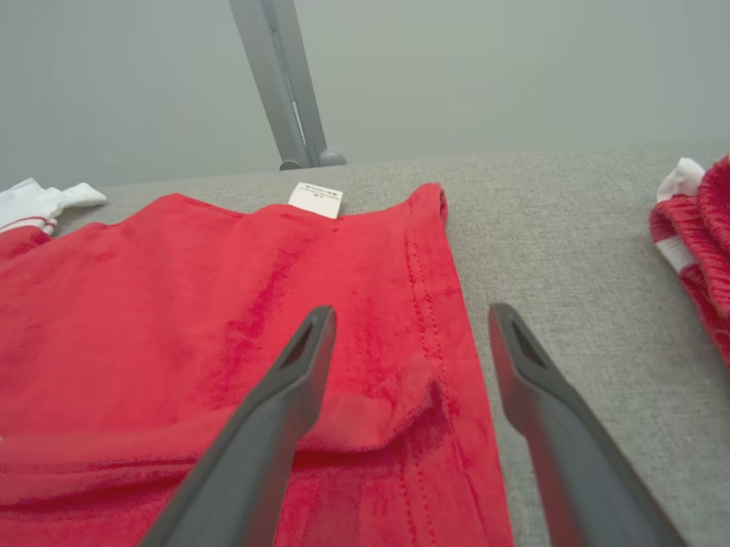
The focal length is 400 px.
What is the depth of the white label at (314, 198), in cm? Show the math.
True size ~ 2.8 cm
Edge pixels: (292, 191), (339, 206)
Size in pixels = sqrt((339 - 292)**2 + (206 - 191)**2) = 49 px
Depth = focal length * true size / size in pixels = 400 * 2.8 / 49 = 22.9 cm
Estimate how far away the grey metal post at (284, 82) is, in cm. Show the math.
True size ~ 7.3 cm
Edge pixels: (258, 90), (309, 75)
Size in pixels = sqrt((309 - 258)**2 + (90 - 75)**2) = 53 px
Depth = focal length * true size / size in pixels = 400 * 7.3 / 53 = 55.1 cm
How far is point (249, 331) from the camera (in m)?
0.150
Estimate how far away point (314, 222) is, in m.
0.197
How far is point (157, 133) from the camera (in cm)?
56.9
